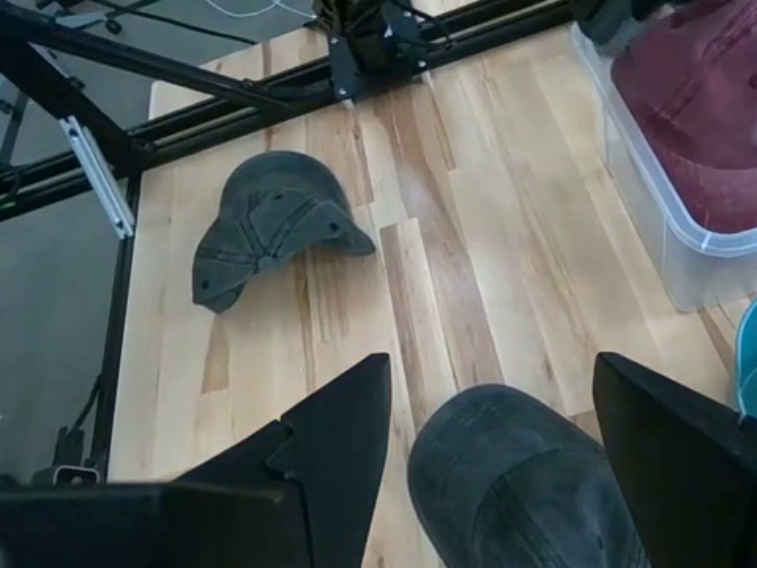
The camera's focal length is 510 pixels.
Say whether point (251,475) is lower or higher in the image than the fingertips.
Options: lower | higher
lower

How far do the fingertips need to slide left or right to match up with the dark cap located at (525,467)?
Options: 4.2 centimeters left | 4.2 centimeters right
4.2 centimeters right

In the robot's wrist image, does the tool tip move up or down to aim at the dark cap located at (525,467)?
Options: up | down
down

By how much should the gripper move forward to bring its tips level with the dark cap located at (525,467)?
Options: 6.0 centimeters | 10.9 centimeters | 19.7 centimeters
19.7 centimeters

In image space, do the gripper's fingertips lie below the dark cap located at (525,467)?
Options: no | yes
no

